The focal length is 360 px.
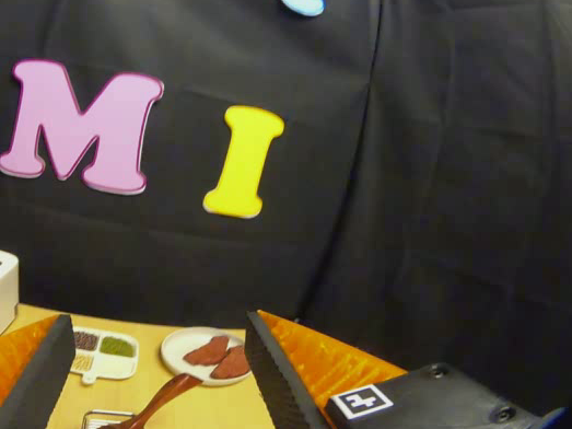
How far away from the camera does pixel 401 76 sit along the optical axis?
0.946 meters

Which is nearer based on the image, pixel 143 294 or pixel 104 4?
pixel 104 4

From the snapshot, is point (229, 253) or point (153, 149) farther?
point (229, 253)

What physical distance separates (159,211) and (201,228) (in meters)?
0.117

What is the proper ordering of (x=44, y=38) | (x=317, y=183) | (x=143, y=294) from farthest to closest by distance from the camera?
1. (x=317, y=183)
2. (x=143, y=294)
3. (x=44, y=38)

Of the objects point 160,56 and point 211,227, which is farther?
point 211,227

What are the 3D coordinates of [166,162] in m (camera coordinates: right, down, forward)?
(-0.272, -0.134, 0.759)

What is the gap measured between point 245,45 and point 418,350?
0.982 meters

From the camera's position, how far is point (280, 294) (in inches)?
40.06

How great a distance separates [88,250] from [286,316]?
0.628 metres

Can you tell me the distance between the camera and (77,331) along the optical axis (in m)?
0.574

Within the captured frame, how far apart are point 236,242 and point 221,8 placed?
0.681 meters

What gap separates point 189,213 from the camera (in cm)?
81.8

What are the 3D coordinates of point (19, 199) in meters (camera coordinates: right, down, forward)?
(-0.588, -0.018, 0.618)

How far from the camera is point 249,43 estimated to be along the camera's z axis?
0.780 m

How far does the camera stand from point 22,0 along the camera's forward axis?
0.480 meters

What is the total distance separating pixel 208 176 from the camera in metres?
0.816

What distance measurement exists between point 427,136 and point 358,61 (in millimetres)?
325

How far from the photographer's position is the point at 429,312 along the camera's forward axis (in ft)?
2.672

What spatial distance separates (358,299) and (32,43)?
1118 mm

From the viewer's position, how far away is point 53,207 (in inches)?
26.03

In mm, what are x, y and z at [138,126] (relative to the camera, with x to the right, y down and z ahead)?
(-325, -223, 705)

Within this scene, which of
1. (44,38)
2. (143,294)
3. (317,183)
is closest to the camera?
(44,38)
